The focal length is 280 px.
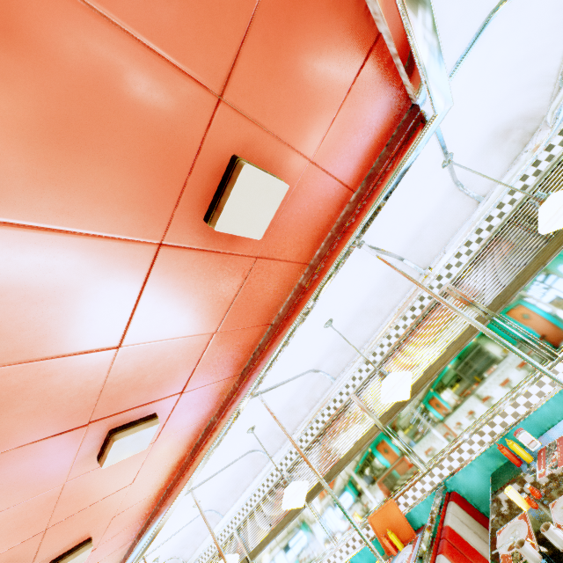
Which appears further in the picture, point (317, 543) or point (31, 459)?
point (317, 543)

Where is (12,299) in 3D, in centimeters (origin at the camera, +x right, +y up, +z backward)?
(-99, -7, -104)

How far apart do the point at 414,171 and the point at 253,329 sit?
1881 millimetres

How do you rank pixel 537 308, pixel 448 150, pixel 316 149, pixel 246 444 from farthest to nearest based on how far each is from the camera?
pixel 246 444
pixel 537 308
pixel 448 150
pixel 316 149

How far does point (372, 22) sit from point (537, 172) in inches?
110

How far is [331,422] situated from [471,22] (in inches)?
180

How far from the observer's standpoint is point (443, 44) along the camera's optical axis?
156cm

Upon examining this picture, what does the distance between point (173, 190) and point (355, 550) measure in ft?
17.5

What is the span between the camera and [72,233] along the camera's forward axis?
104 centimetres

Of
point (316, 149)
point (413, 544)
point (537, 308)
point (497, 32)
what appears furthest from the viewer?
point (413, 544)

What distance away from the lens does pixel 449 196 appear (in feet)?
10.5

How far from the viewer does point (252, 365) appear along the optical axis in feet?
9.00

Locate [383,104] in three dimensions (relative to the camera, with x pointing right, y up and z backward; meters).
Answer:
(0.63, 1.09, -1.72)

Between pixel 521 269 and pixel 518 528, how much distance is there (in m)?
2.35

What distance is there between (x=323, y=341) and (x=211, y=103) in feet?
10.1

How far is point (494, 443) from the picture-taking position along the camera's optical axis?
3133mm

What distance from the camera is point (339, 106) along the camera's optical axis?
150 cm

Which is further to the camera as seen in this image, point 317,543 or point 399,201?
point 317,543

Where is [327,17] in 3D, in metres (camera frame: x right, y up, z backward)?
(0.19, 1.09, -1.17)

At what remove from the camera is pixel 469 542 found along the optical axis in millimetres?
2760

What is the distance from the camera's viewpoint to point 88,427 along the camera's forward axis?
179 cm

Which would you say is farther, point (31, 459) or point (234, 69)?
point (31, 459)

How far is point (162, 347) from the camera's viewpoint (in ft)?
5.89
